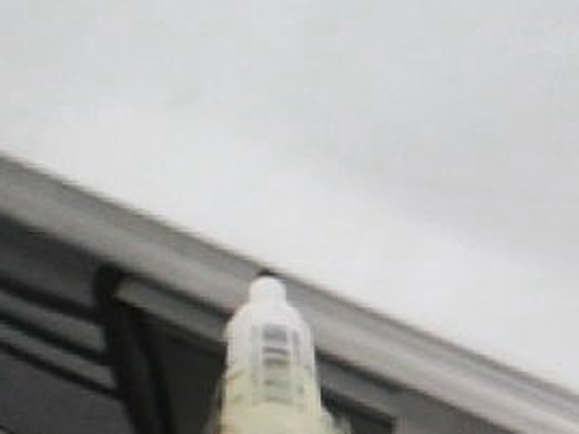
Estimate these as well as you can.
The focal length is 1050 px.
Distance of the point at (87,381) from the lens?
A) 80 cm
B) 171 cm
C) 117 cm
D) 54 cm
D)

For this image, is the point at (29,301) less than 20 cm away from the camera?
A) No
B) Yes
A)

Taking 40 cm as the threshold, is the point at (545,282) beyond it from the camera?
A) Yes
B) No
B)

